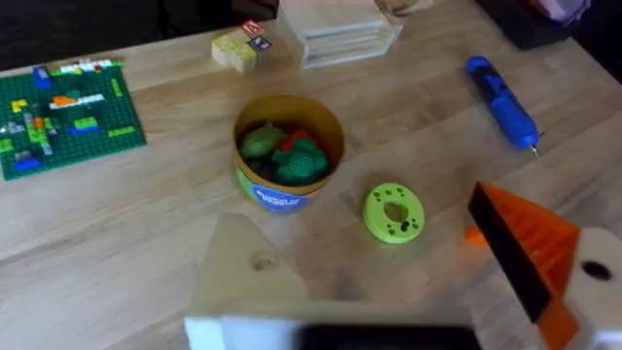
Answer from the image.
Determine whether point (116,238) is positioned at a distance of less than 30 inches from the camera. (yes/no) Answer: Yes.
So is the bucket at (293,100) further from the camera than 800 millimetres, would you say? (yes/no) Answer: No.
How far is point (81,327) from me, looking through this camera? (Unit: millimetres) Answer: It's about 373 millimetres away.
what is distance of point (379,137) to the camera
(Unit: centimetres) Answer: 58.3 centimetres, roughly.
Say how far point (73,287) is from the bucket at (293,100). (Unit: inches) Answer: My estimate is 13.1 inches.
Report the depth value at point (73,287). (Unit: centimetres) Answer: Around 38.9 centimetres.
